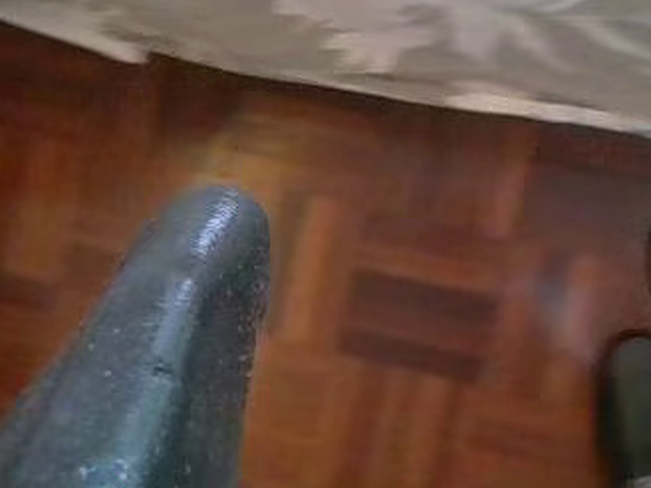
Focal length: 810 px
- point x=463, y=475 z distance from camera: 69.0 cm
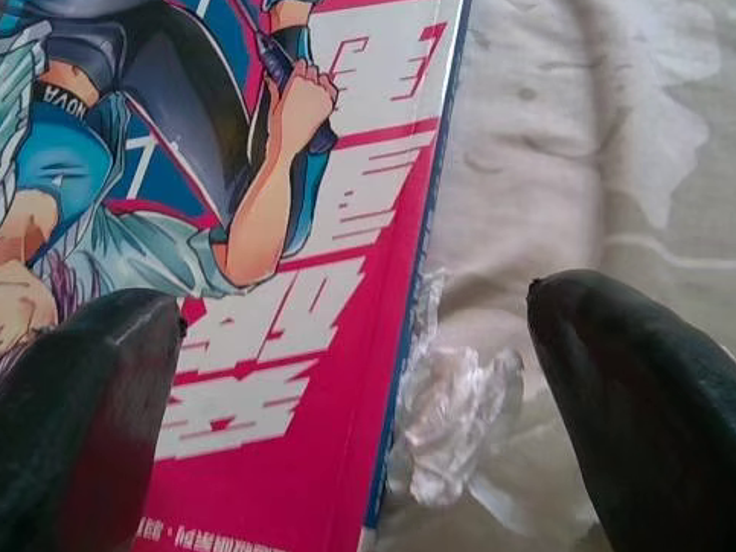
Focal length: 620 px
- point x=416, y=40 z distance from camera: 15.6 cm
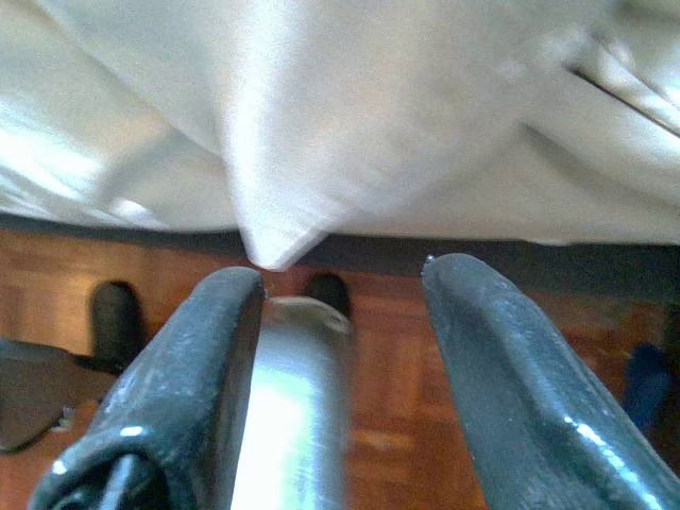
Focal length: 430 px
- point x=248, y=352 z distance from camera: 8.0 cm
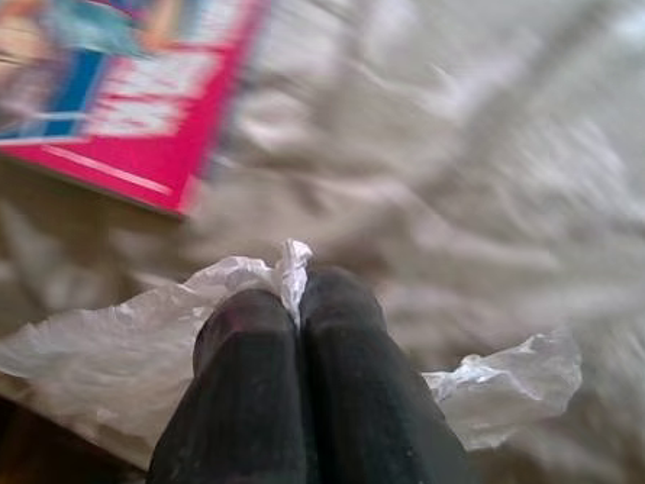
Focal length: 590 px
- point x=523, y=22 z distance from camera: 28.0 cm
